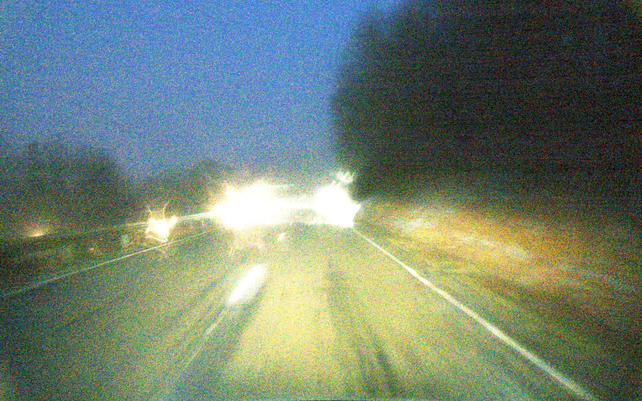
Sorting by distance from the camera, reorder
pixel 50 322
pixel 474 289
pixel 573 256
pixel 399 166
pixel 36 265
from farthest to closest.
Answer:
pixel 399 166, pixel 36 265, pixel 573 256, pixel 474 289, pixel 50 322

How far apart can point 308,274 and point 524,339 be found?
18.2 feet

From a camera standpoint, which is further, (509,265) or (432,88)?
(432,88)

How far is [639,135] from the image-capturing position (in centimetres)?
1180

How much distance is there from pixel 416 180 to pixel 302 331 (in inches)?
1137

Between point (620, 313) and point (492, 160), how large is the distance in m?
16.4

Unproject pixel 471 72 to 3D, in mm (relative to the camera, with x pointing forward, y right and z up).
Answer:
(23144, 6252, 5118)

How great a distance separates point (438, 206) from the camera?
74.1 ft

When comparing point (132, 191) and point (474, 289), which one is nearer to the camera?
point (474, 289)

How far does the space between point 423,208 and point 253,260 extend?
12481 millimetres

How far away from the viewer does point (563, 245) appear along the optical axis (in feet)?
34.1

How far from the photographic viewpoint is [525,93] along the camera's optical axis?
1855cm

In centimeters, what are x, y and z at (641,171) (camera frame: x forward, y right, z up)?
(1067, 623, 48)

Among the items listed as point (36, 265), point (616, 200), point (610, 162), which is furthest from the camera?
point (36, 265)

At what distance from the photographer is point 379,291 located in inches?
362

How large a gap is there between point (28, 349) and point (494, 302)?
5955 mm

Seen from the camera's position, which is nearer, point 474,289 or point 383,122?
point 474,289

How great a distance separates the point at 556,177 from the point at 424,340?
10.0 m

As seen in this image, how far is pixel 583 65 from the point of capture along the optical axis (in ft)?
50.9

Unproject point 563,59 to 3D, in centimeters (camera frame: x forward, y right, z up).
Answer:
(1493, 656, 362)

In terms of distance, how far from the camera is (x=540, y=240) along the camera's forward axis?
11.4m

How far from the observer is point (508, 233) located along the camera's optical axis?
515 inches

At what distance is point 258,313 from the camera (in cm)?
717
